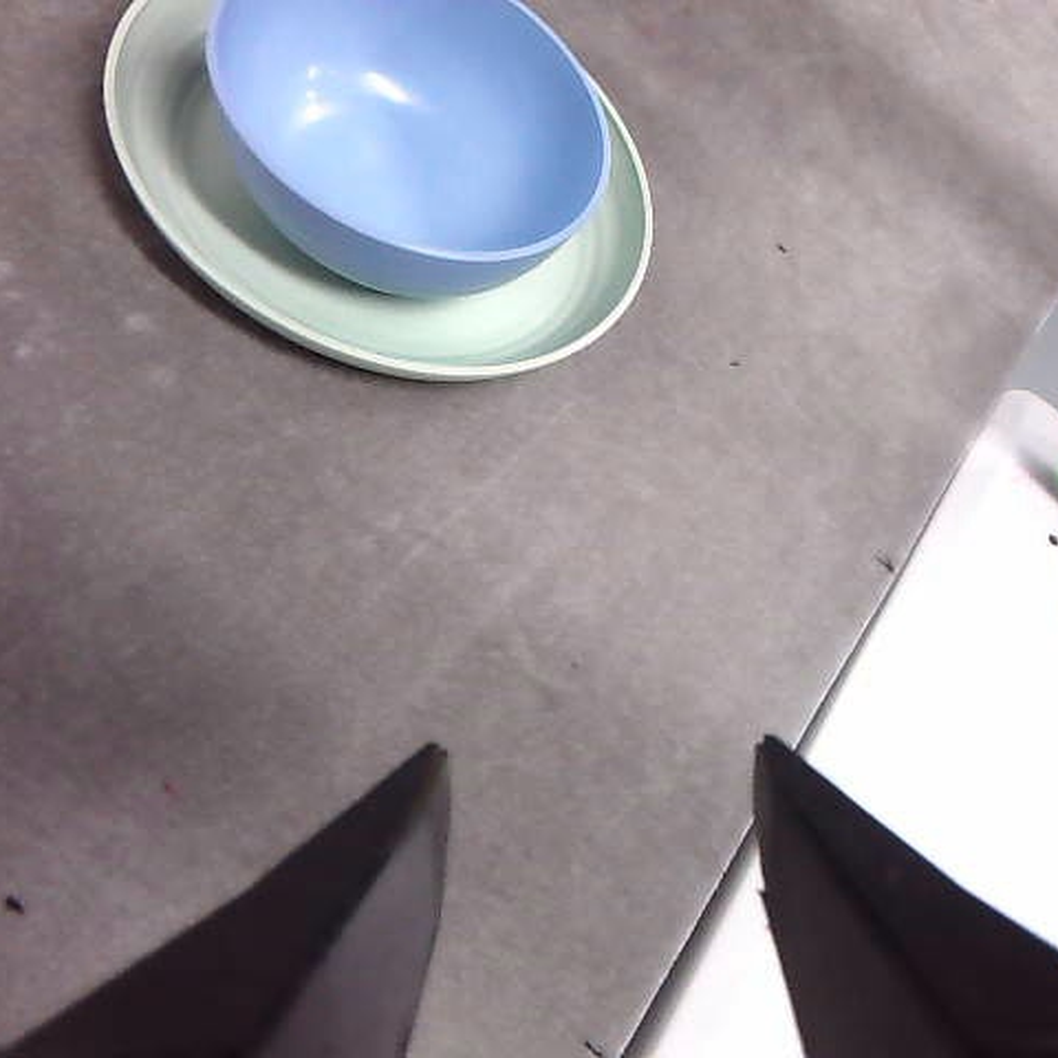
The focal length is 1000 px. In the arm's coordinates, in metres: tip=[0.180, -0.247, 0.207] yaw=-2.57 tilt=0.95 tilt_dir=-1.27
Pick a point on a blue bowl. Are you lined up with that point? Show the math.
Blue bowl: pixel (411, 135)
Spot straight below the gripper: (367, 974)
Gap right in the picture ≈ -0.024 m, after correcting for the viewing angle (in raw pixels, the point is right of the landing spot)
Gap up in the picture ≈ 0.303 m
Picture right, in the arm's axes = (cos(yaw), sin(yaw)) = (cos(-2.57), sin(-2.57)) = (-0.841, -0.541)
Picture up, in the arm's axes = (-sin(yaw), cos(yaw)) = (0.541, -0.841)
Move = gap right * picture right + gap up * picture up = -0.024 * (-0.841, -0.541) + 0.303 * (0.541, -0.841) = (0.184, -0.242) m
Goal = tip + move = (0.180, -0.247) + (0.184, -0.242) = (0.364, -0.489) m
Length of the move = sqrt(0.184^2 + (-0.242)^2) = 0.304 m
Lined up (within 0.02 m)? 0.304 >= 0.02, so no
